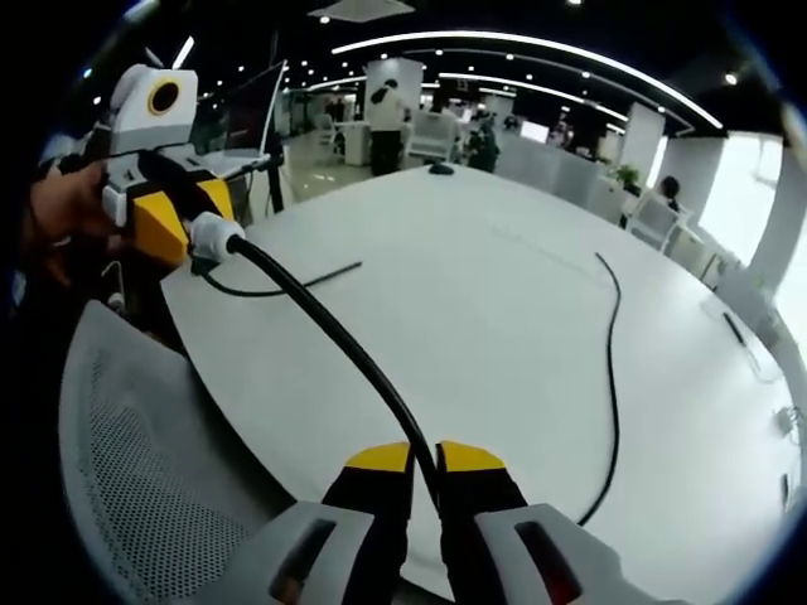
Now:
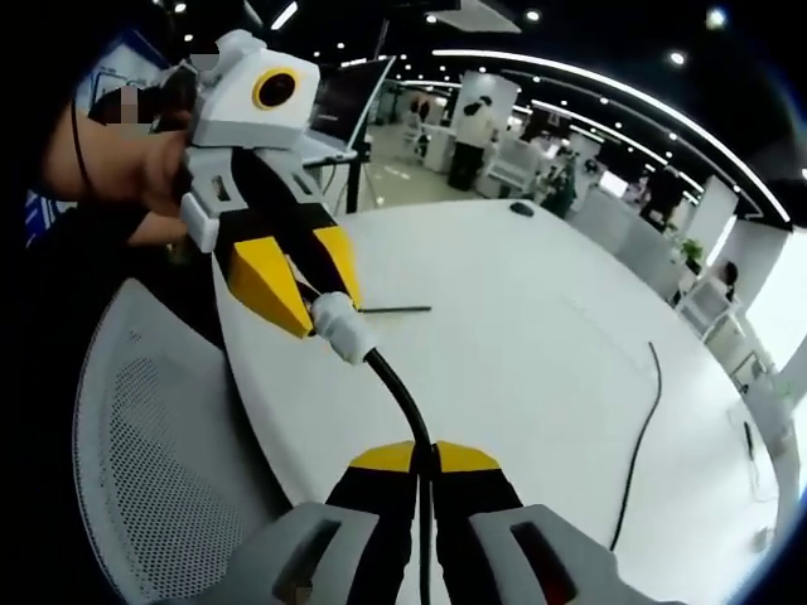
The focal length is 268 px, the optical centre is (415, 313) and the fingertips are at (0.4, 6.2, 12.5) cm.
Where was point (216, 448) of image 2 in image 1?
[195, 443]
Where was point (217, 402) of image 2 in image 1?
[190, 405]
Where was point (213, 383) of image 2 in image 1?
[182, 388]
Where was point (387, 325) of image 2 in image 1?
[323, 289]
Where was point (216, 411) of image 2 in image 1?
[190, 413]
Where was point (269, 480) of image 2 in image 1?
[258, 473]
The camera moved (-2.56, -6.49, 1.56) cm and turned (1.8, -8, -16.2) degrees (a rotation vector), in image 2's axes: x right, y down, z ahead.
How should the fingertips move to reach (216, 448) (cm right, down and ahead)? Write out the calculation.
Match in image 1: (195, 443)
Lens distortion: too large to triangulate
Estimated depth: about 17.8 cm
Right of the camera: about -19.0 cm
Down from the camera: about 12.9 cm
Offset = (right, down, depth) - fingertips = (-19.0, 12.9, 17.8) - (0.4, 6.2, 12.5) = (-19.4, 6.7, 5.3) cm
If I closed now, would that point be between the fingertips? no
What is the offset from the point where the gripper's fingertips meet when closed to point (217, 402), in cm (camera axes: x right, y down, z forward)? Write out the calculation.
Match in image 1: (190, 405)
Lens distortion: too large to triangulate
Estimated depth: about 21.9 cm
Right of the camera: about -21.4 cm
Down from the camera: about 9.7 cm
Offset = (right, down, depth) - fingertips = (-21.4, 9.7, 21.9) - (0.4, 6.2, 12.5) = (-21.8, 3.5, 9.4) cm
If I closed now, would that point be between the fingertips? no
